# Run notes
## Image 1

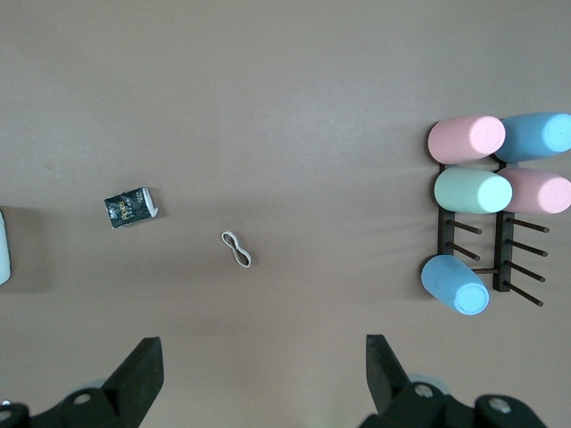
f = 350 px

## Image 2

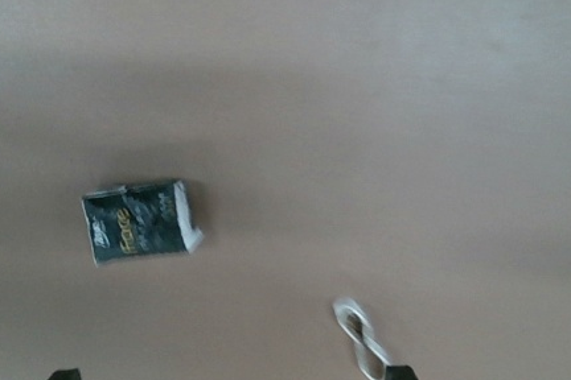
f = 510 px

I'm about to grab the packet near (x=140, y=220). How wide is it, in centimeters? 5.4 centimetres.
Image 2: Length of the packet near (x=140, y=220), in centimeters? 7.7 centimetres.
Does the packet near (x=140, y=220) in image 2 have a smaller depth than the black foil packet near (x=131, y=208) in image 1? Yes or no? Yes.
